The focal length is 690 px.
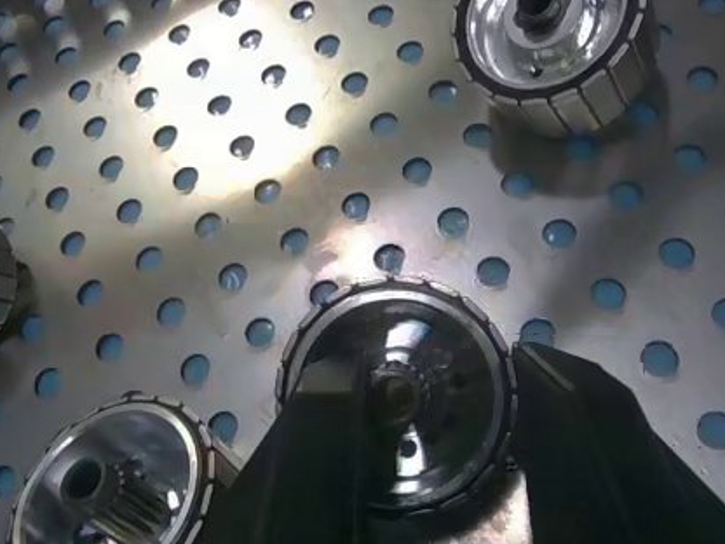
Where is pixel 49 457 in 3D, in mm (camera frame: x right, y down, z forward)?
(-50, 30, 107)

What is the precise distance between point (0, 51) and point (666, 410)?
0.183 metres

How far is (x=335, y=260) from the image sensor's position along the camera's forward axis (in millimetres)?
137

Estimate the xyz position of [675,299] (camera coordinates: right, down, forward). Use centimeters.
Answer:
(5.4, 0.5, 11.8)

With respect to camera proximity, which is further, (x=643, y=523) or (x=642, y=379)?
(x=642, y=379)

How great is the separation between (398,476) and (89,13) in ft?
0.489

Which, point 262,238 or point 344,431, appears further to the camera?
point 262,238

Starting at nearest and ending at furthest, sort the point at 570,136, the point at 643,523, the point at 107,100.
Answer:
the point at 643,523, the point at 570,136, the point at 107,100

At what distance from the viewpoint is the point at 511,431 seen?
10.1cm

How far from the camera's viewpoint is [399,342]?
0.105 meters

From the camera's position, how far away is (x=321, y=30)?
0.535 ft

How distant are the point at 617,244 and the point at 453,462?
0.053m

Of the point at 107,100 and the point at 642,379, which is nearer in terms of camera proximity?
the point at 642,379

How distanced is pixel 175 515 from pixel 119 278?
62mm

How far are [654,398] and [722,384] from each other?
11 millimetres

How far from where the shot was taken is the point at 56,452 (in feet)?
0.353

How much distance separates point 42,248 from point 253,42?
6.9 centimetres

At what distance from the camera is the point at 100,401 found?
0.440 ft

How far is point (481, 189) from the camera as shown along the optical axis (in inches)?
5.41

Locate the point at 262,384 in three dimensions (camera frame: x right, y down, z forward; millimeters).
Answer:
(-19, 22, 128)

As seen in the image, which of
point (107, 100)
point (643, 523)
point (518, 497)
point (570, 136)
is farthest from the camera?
point (107, 100)

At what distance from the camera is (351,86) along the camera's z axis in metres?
0.157

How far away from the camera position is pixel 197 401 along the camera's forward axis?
0.129m
